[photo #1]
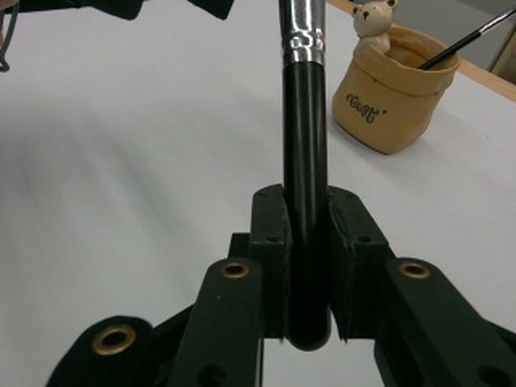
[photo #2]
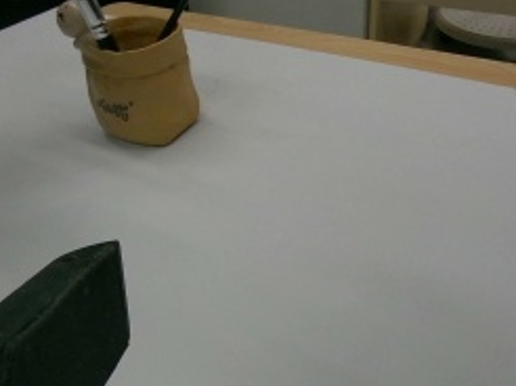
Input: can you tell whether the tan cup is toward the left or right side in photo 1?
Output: Right.
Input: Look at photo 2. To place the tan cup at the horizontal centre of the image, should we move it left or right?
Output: Right.
